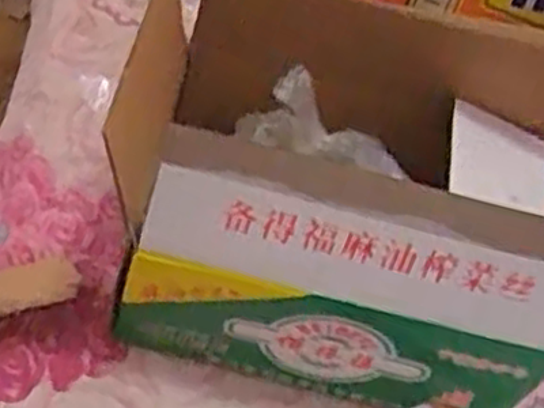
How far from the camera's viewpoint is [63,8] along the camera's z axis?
0.98 meters

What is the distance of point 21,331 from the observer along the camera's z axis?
2.457 feet

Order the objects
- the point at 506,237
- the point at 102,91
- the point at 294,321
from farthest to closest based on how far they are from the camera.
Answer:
the point at 102,91 > the point at 294,321 > the point at 506,237

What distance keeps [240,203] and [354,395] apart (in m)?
0.24

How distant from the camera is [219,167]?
60.1 cm

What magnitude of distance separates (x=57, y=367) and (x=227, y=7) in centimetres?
32.8

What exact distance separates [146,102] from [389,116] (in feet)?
0.86

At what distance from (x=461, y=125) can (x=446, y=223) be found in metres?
0.18

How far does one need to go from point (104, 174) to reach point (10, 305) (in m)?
0.17

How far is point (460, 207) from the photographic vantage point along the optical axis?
0.61m

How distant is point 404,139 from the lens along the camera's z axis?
0.79 m

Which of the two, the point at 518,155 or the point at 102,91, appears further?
the point at 102,91

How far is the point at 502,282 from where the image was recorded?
644mm

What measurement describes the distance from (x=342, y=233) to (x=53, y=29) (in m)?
0.49

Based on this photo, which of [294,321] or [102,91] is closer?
[294,321]

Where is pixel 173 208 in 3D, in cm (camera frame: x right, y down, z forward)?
(-7.0, 0.3, 61.9)

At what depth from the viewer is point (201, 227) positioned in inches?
24.71

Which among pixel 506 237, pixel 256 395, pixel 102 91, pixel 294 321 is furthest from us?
pixel 102 91

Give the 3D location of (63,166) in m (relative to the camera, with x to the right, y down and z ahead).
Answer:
(-0.206, -0.037, 0.858)

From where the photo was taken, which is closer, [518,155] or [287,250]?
[287,250]

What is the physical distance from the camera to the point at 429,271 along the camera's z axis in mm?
644

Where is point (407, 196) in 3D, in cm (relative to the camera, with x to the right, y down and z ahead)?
(9.1, -0.6, 61.1)

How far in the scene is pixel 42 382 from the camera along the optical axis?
72.0cm
